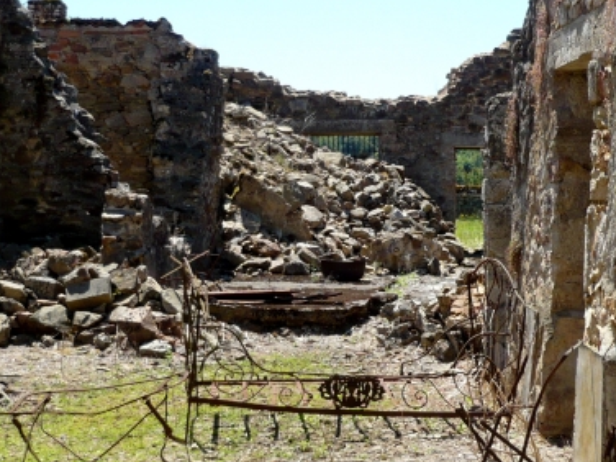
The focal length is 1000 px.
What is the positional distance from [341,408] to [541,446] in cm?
138

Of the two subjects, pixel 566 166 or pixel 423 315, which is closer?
pixel 566 166

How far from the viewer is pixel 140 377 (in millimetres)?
8915

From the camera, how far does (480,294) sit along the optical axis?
10.2m

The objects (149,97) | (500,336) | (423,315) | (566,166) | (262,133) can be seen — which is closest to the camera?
(566,166)

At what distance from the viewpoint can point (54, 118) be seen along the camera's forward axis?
12214 millimetres

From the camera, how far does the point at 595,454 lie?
211 inches

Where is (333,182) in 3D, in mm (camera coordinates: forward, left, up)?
(19158, -491, 921)

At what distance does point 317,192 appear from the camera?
17.8 metres

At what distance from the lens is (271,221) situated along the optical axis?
56.0 feet

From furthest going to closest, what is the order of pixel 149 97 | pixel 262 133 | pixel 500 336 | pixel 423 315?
pixel 262 133 → pixel 149 97 → pixel 423 315 → pixel 500 336

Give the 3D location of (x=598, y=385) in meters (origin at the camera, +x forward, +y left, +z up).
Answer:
(5.29, -1.56, -0.83)

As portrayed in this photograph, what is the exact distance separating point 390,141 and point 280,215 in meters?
7.28

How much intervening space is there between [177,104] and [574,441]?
11.1 m

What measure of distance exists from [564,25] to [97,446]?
4.16m

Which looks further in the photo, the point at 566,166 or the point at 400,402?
the point at 400,402

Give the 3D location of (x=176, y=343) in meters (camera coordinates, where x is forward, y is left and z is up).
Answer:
(10.04, 1.31, -1.12)

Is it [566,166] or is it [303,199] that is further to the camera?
[303,199]

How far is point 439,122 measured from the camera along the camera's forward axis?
2351cm

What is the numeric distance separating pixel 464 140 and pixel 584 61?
1748 centimetres

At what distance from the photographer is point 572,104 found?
652cm

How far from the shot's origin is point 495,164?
409 inches

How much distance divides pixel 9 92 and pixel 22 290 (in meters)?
2.83
